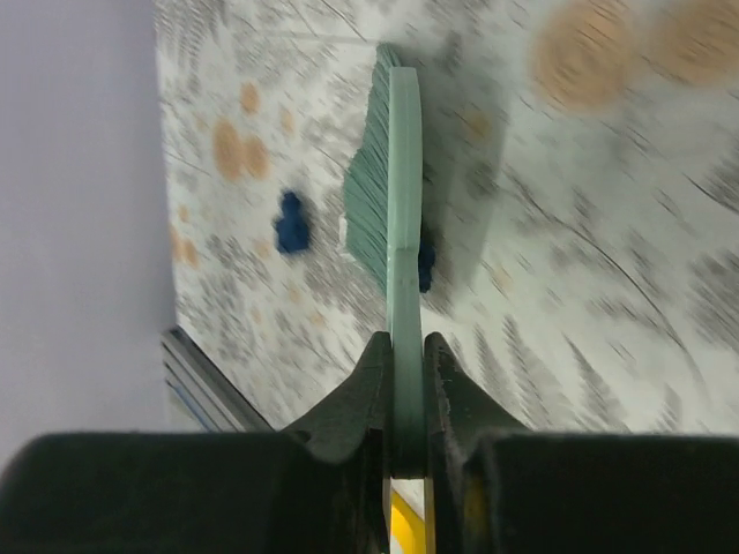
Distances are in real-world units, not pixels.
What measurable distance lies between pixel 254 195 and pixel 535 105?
233mm

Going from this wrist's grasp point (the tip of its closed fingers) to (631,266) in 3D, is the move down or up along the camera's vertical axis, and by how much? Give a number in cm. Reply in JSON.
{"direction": "up", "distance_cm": 2.4}

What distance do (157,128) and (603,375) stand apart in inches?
18.64

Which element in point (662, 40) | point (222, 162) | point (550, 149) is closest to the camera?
point (662, 40)

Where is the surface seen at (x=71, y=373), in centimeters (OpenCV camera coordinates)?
(-32.2, 10.5, 56.7)

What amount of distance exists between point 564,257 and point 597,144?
4.5 cm

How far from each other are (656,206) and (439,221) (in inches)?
3.94

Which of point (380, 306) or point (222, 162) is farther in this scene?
point (222, 162)

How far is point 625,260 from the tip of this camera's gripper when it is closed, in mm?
89

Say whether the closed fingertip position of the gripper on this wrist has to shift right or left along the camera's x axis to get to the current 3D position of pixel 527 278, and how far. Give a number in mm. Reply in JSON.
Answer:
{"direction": "right", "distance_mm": 55}

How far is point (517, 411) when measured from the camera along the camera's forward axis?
23.1 cm

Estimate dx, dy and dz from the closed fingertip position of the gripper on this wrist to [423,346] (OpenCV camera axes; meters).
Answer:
(0.002, -0.002, -0.020)

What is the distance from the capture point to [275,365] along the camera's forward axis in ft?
1.349

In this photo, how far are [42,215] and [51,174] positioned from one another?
0.039m

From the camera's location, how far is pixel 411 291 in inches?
5.45

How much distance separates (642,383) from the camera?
0.593 feet

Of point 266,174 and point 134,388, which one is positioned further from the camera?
point 134,388

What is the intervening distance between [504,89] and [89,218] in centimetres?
45.0

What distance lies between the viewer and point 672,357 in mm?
170

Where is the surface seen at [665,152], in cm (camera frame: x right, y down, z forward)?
(9.8, -4.1, 15.7)

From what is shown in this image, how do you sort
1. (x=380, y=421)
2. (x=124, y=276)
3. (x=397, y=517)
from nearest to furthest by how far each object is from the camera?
1. (x=380, y=421)
2. (x=397, y=517)
3. (x=124, y=276)

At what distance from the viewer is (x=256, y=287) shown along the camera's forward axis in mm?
401

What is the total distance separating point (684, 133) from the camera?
151mm

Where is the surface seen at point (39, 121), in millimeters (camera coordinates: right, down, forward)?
(-278, -132, 448)

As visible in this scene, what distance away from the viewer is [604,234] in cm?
17.9

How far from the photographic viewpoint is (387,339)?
134mm

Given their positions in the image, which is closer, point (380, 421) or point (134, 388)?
point (380, 421)
